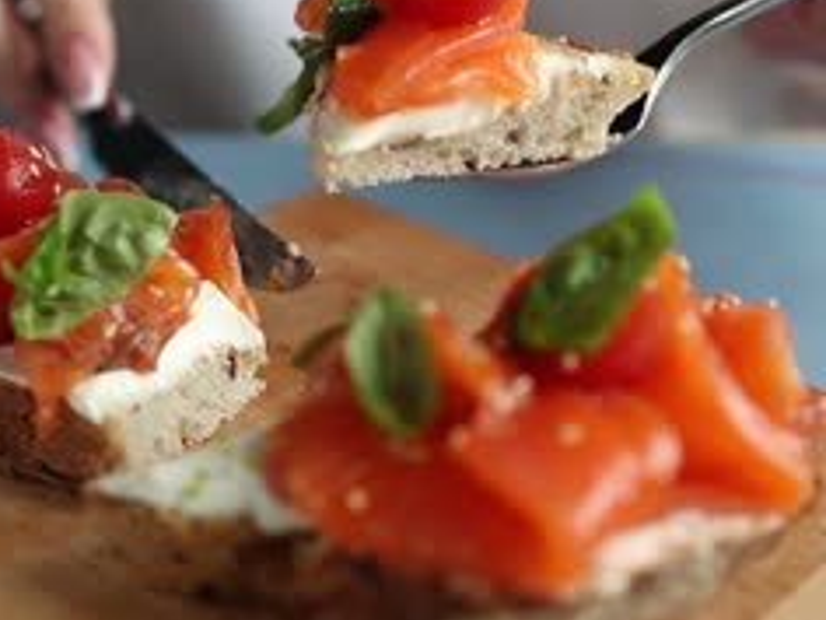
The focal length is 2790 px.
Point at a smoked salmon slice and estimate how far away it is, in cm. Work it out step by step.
Pixel: (435, 64)
Edges: (330, 78), (537, 50)
Apparent span = sqrt((537 - 330)^2 + (78 - 50)^2) = 209 px
Physical span: about 4.1 cm
Distance from the camera = focal length * physical span / apparent span = 2790 * 4.1 / 209 = 54.7 cm
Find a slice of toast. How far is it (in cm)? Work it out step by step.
Pixel: (484, 124)
Edges: (313, 162), (649, 85)
Apparent span = sqrt((649 - 313)^2 + (162 - 85)^2) = 345 px
Physical span: about 6.9 cm
Distance from the camera = focal length * physical span / apparent span = 2790 * 6.9 / 345 = 55.8 cm
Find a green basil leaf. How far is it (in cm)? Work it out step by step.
Pixel: (85, 260)
Edges: (12, 327), (155, 201)
Apparent span = sqrt((155 - 12)^2 + (327 - 201)^2) = 191 px
Physical span: about 3.7 cm
Distance from the camera = focal length * physical span / apparent span = 2790 * 3.7 / 191 = 54.0 cm
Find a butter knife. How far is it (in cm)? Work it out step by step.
Pixel: (190, 190)
Edges: (92, 110), (306, 281)
Apparent span = sqrt((306 - 92)^2 + (281 - 110)^2) = 274 px
Physical span: about 6.4 cm
Distance from the camera = focal length * physical span / apparent span = 2790 * 6.4 / 274 = 65.2 cm
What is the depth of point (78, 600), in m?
0.511
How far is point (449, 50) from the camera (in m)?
0.543
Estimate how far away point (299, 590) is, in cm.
49.4
